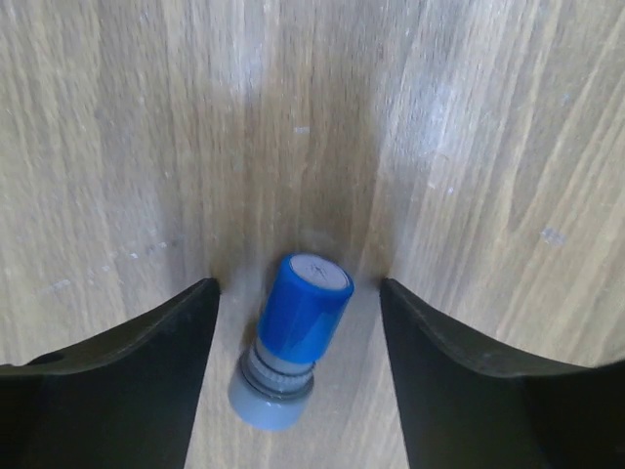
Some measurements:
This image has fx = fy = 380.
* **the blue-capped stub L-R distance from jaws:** right 0.005 m
